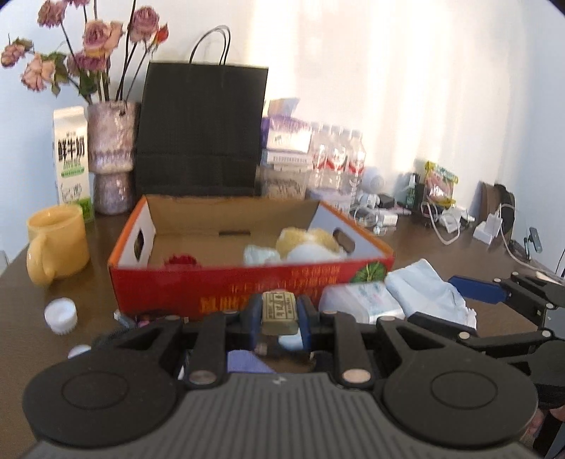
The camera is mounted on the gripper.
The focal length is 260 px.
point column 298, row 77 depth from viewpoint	23 in
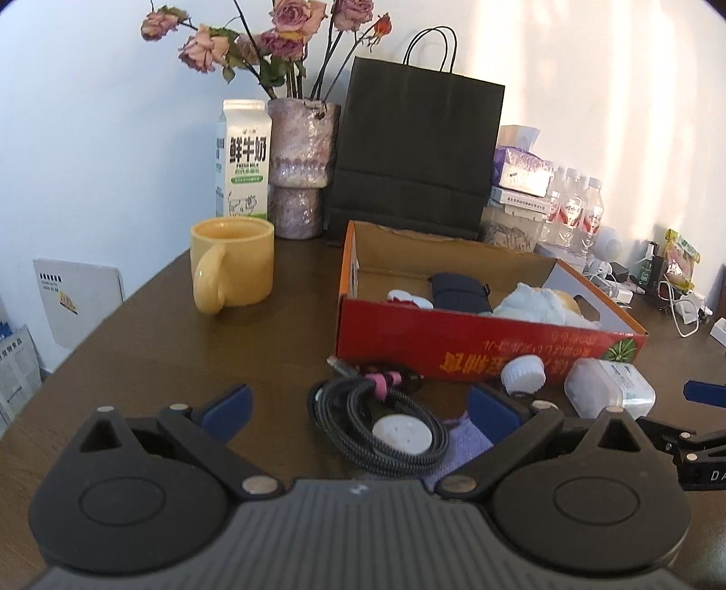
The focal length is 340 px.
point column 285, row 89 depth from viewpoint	20 in
